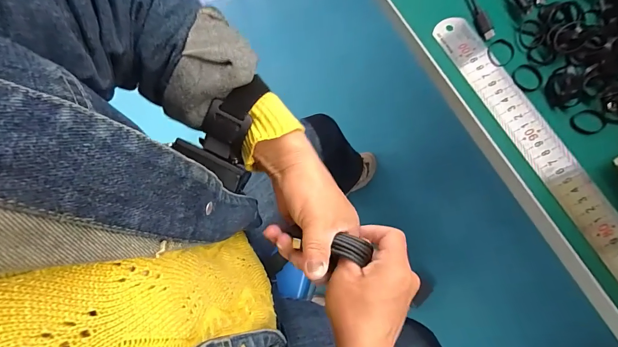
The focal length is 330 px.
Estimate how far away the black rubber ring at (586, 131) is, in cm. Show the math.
Edge pixels: (569, 122), (608, 122)
Physical size ≈ 3.5 cm
Size in pixels = 608 − 569 = 39 px
Distance = focal length × physical size / size in pixels = 330 × 3.5 / 39 = 29.6 cm
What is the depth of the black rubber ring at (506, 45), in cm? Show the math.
Edge pixels: (501, 38), (501, 66)
Physical size ≈ 2.7 cm
Size in pixels = 66 − 38 = 28 px
Distance = focal length × physical size / size in pixels = 330 × 2.7 / 28 = 31.8 cm
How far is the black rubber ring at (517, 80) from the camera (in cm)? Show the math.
Edge pixels: (511, 77), (542, 77)
Physical size ≈ 2.9 cm
Size in pixels = 542 − 511 = 31 px
Distance = focal length × physical size / size in pixels = 330 × 2.9 / 31 = 30.9 cm
